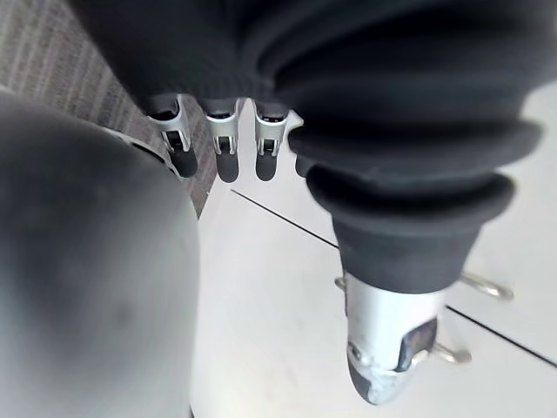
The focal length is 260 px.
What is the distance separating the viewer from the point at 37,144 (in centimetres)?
7.1

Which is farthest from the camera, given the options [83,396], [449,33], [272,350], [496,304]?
[272,350]

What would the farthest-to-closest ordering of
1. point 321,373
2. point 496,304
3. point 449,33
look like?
point 321,373 → point 496,304 → point 449,33

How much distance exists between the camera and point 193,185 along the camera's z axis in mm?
617

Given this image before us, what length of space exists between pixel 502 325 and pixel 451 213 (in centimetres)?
20.3

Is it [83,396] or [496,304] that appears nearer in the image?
[83,396]

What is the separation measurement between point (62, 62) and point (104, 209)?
51.7 cm

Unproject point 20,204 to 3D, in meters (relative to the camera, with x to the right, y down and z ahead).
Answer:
(-0.065, -0.003, 0.064)

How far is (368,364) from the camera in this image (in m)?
0.07

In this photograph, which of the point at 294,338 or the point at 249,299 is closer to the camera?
the point at 294,338

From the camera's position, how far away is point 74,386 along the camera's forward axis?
0.195 ft

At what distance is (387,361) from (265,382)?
1.235 ft

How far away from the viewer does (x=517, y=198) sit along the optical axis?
0.666 ft

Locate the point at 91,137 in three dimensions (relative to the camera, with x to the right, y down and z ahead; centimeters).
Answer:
(-5.9, -2.4, 8.1)

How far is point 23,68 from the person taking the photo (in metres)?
0.39

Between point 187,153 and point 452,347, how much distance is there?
246 mm

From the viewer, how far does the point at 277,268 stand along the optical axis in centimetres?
43.0

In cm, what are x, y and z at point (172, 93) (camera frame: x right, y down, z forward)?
(-3.2, -3.5, 7.6)

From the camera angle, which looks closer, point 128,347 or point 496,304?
point 128,347

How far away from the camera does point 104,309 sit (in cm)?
6.8

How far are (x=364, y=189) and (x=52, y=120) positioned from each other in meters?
0.09

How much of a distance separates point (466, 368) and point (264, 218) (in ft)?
1.21

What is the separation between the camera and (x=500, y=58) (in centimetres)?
3.5
